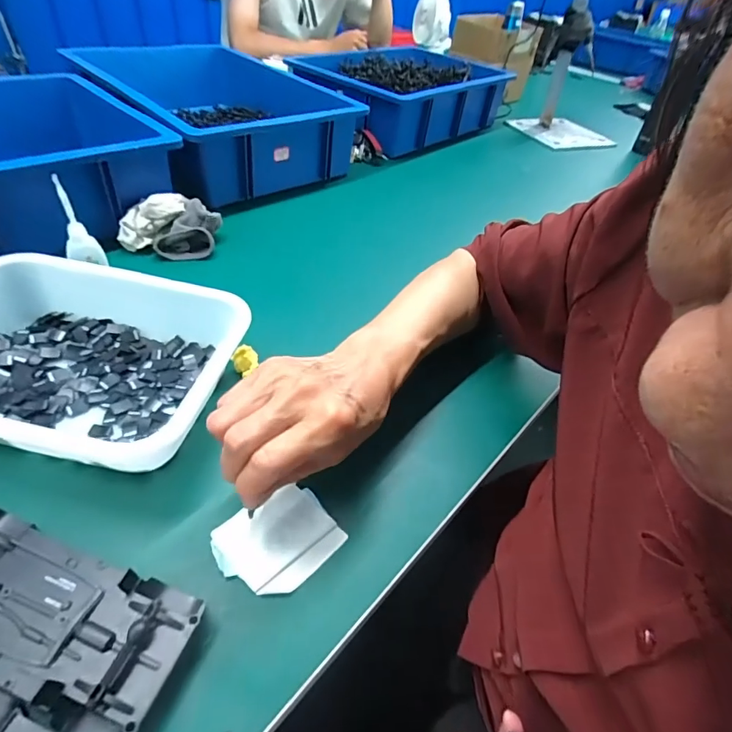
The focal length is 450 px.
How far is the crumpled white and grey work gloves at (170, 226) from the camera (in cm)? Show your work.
Edges: (119, 221), (214, 241)
Actual span ≈ 12.2 cm
Span in pixels = √((214 - 119)² + (241 - 221)²) = 97 px
Distance from the camera = focal length · actual span / span in pixels = 450 · 12.2 / 97 = 56.6 cm
